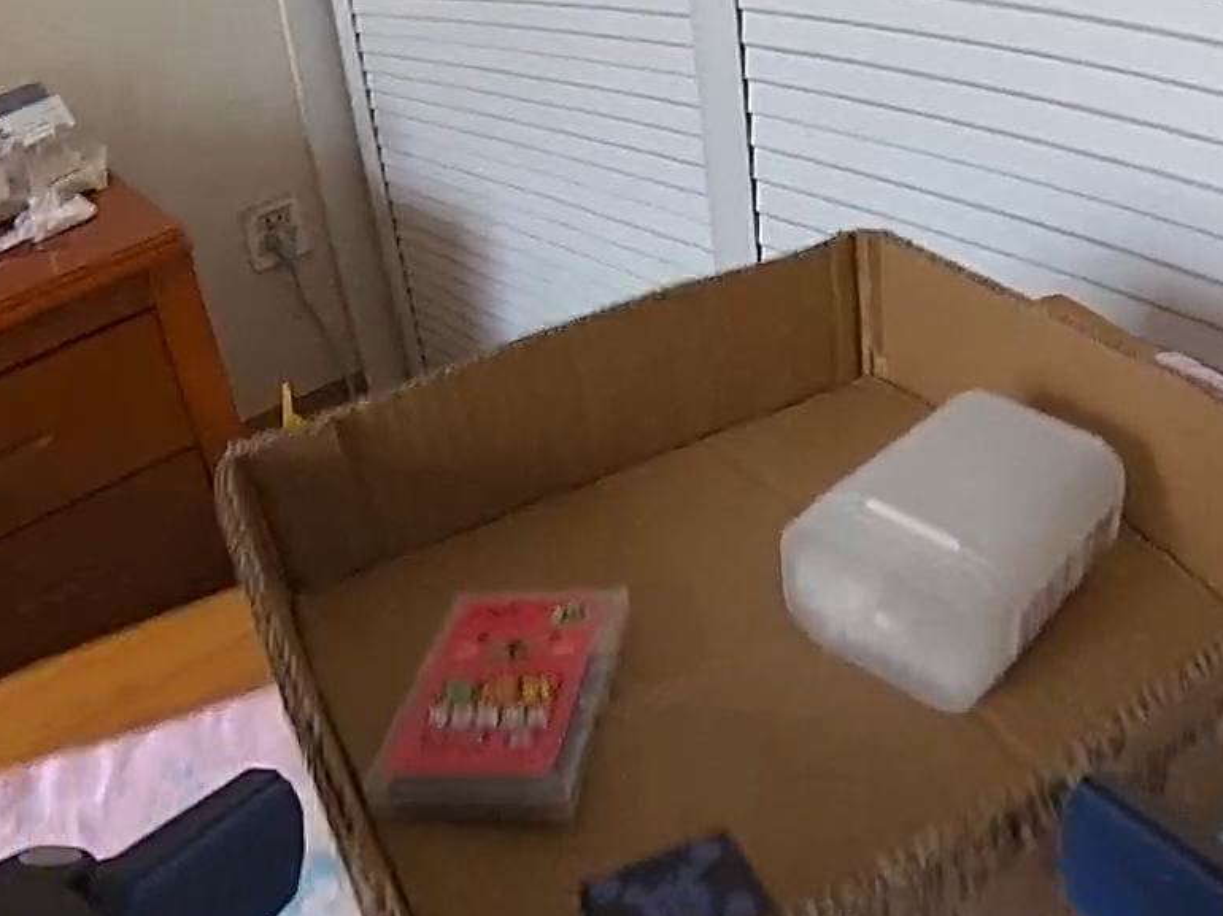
Perspective aside, which is smaller, the red card pack or the cardboard box near (647,443)?
Answer: red card pack
If the gripper picked up the red card pack, would it bring it closer to the camera or farther from the camera to place it at the cardboard box near (647,443)?
Answer: farther
Does the white plastic container near (947,550) come in wider than 0.04 m? (Y/N)
Answer: Y
From the camera's view, to reach the white plastic container near (947,550), which way must the cardboard box near (647,443) travel horizontally?
Answer: right
With respect to the white plastic container near (947,550), is the red card pack on the right or the left as seen in the photo?
Answer: left
With the red card pack as the fixed target, is the cardboard box near (647,443) moved down or up in the image?
Answer: down
Does the white plastic container near (947,550) need to move down or up in the image so that it reaches the red card pack?
Answer: down
Taking the white plastic container near (947,550) as the reference, is the cardboard box near (647,443) closer or farther from the camera's point of view?
Answer: farther
